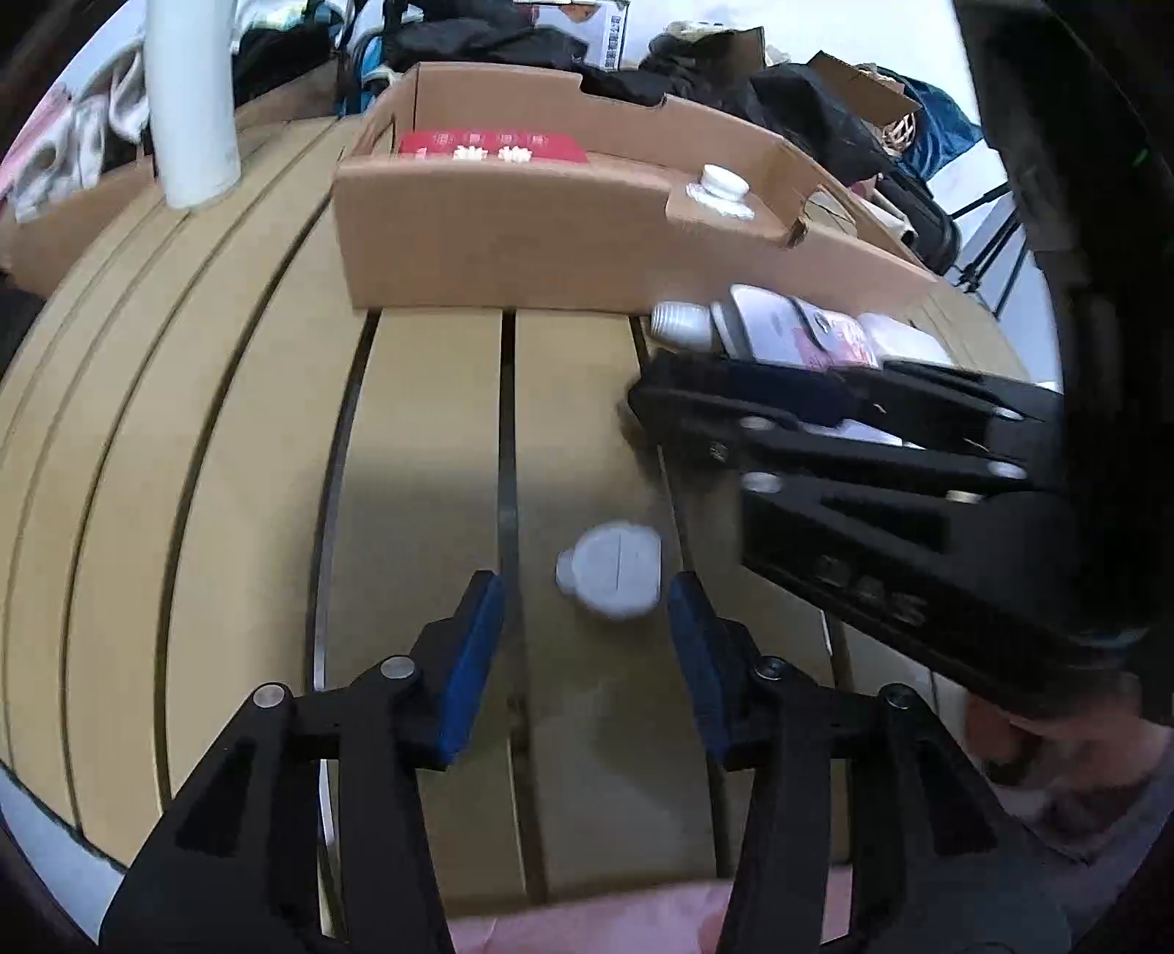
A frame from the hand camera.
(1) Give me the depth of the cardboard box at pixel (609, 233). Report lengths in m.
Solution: That's 0.161 m.
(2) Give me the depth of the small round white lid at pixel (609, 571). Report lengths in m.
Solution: That's 0.131 m.
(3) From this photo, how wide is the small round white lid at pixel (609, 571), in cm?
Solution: Probably around 3.2 cm.
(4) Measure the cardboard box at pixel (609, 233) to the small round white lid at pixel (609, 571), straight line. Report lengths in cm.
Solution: 12.6 cm
